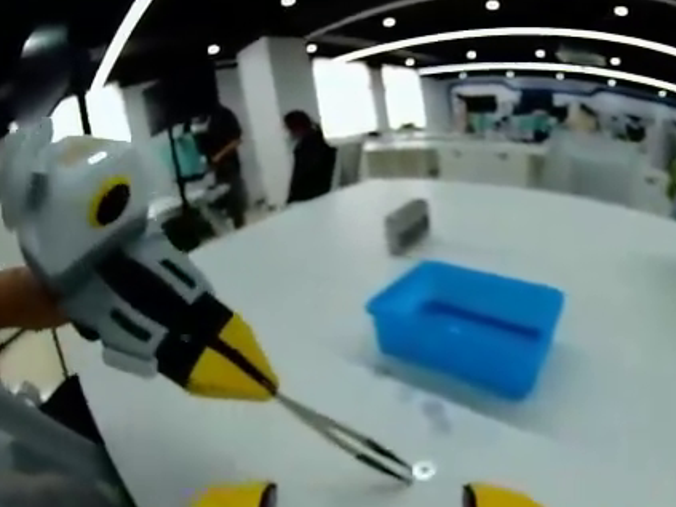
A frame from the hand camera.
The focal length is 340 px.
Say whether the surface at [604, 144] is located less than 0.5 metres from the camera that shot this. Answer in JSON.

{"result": false}

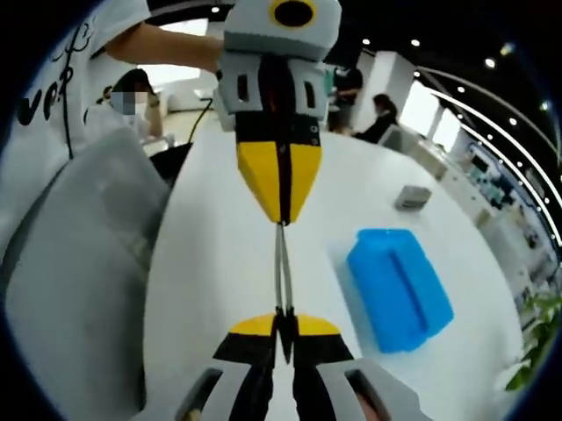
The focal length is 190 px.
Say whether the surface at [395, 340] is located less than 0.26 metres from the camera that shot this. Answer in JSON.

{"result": true}

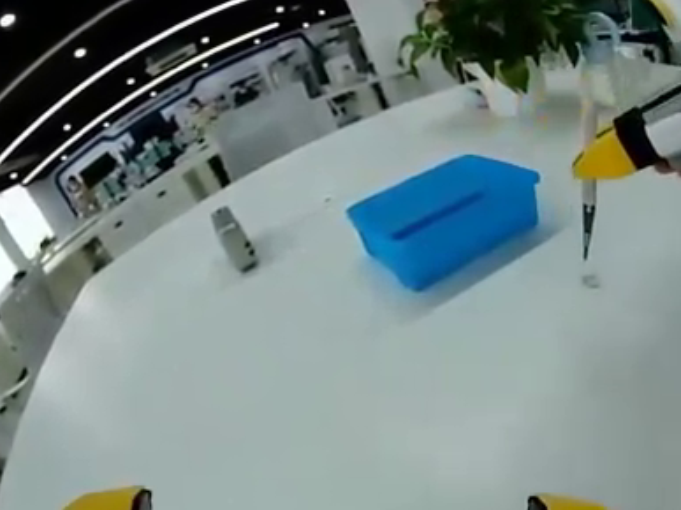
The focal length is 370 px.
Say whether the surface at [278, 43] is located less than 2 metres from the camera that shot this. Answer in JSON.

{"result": false}

